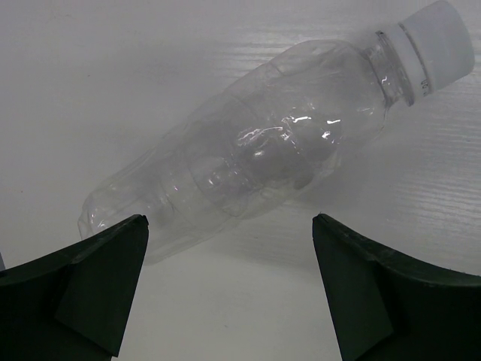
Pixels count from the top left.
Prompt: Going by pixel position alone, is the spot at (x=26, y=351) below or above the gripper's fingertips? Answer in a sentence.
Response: The spot at (x=26, y=351) appears below the gripper's fingertips in the picture.

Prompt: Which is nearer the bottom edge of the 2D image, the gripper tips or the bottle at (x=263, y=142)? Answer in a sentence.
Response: The gripper tips are nearer the bottom of the 2D image than the bottle at (x=263, y=142).

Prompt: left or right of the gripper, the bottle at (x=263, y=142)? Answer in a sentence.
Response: To bring the tool in line with the bottle at (x=263, y=142), nudge it right.

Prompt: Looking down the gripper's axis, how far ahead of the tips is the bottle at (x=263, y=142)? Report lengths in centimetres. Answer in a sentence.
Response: Ignoring sideways offset, the bottle at (x=263, y=142) is ahead of the fingertips along the gripper's axis by 4.4 cm.

